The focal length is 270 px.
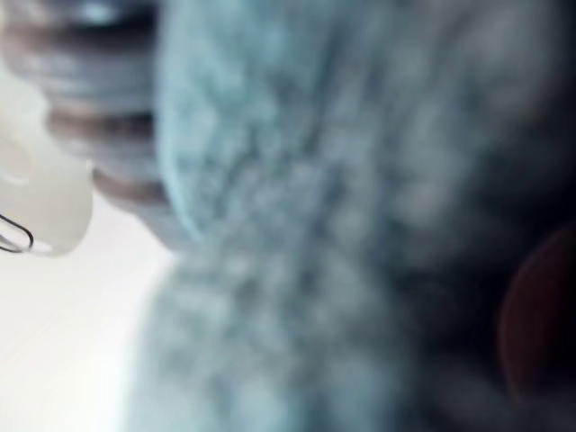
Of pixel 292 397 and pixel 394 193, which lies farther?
pixel 292 397

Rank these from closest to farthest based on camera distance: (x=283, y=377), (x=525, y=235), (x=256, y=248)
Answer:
(x=525, y=235), (x=256, y=248), (x=283, y=377)

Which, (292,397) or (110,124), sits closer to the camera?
(110,124)

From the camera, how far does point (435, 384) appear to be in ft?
0.114

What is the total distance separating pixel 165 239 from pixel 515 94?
0.098 m

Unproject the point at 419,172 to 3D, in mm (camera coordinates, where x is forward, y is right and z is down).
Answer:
(41, 21, -8)

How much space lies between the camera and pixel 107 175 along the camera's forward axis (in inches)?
2.83

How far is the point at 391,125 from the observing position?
0.142ft

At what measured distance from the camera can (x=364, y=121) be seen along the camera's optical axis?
0.045 meters

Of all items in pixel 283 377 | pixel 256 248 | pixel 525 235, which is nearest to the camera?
pixel 525 235

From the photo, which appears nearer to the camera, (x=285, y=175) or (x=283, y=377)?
(x=285, y=175)

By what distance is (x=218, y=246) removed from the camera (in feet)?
0.211

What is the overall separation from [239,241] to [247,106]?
28 mm

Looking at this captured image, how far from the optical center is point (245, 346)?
0.329 feet

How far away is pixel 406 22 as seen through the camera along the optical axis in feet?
0.135

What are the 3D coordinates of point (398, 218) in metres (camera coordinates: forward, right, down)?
(0.042, 0.019, -0.001)

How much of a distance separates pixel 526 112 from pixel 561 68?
11 mm

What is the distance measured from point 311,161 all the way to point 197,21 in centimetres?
3.0

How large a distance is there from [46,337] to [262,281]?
0.850m

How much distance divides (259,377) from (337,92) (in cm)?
8.8

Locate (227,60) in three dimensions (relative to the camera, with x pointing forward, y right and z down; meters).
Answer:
(0.047, -0.009, -0.028)

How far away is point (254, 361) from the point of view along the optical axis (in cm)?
9.6

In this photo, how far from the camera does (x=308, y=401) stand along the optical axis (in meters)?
0.072
